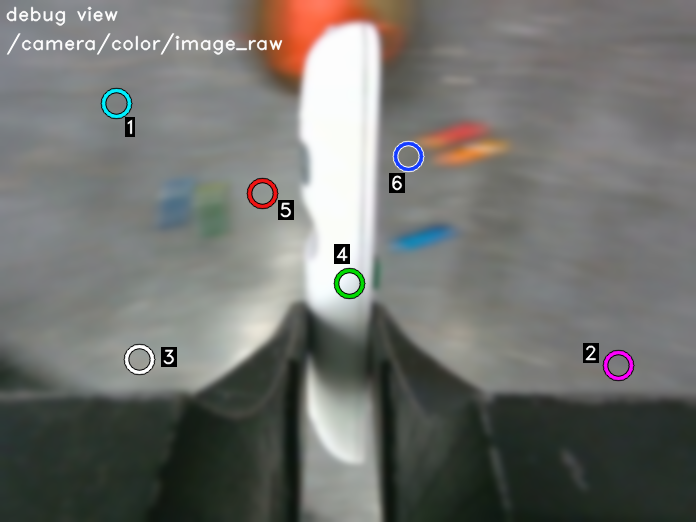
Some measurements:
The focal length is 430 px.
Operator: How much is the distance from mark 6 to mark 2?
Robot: around 21.5 cm
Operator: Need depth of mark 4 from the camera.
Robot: around 12.1 cm
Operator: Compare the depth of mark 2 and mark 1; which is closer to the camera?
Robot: mark 2
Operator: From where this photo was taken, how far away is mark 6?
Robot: around 32.3 cm
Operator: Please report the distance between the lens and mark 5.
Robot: around 33.6 cm
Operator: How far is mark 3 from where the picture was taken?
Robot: around 34.5 cm
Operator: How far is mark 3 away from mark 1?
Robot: around 21.4 cm
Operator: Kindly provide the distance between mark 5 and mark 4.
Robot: around 23.3 cm
